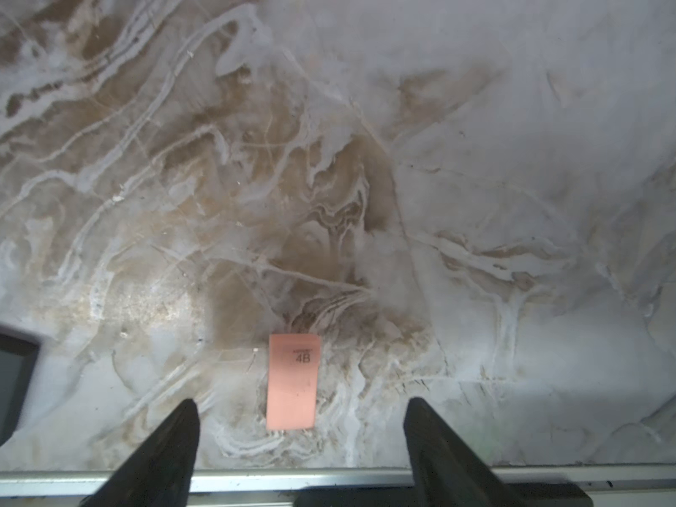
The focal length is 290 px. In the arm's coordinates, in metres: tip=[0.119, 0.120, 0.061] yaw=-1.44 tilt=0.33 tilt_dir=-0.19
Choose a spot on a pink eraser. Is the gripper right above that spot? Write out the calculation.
Pink eraser: at (293, 379)
Going straight down, the gripper lands at: (295, 349)
Gap right in the picture ≈ -0.001 m
Gap up in the picture ≈ -0.015 m
Picture right, in the arm's axes = (cos(yaw), sin(yaw)) = (cos(-1.44), sin(-1.44)) = (0.130, -0.991)
Picture up, in the arm's axes = (-sin(yaw), cos(yaw)) = (0.991, 0.130)
Move = gap right × picture right + gap up × picture up = -0.001 × (0.130, -0.991) + (-0.015) × (0.991, 0.130) = (-0.015, -0.001) m
Target = tip + move = (0.119, 0.120) + (-0.015, -0.001) = (0.104, 0.119) m
Distance to move = √((-0.015)² + (-0.001)²) = 0.015 m
Lined up (within 0.02 m)? 0.015 < 0.02, so yes
